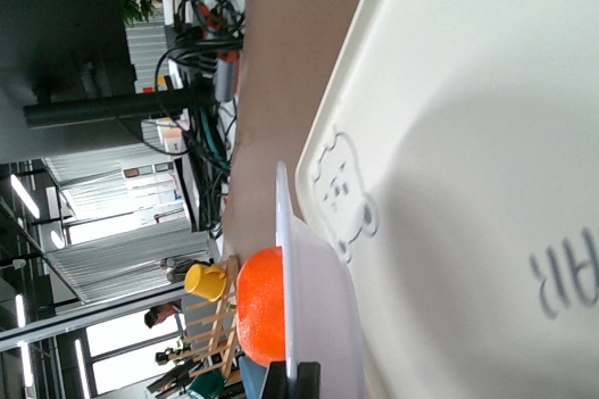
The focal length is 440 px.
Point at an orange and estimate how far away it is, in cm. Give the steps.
Location: (260, 304)
Edge pixels: (258, 251), (262, 365)
Apparent size = √((262 − 258)² + (365 − 251)²) = 114 px
Physical size ≈ 5.9 cm
Distance = focal length × physical size / apparent size = 440 × 5.9 / 114 = 22.8 cm
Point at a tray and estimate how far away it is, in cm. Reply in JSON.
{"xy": [502, 155], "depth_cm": 21.1}
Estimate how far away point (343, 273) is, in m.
0.207
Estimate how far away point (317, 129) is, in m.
0.387
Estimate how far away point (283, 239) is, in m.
0.192
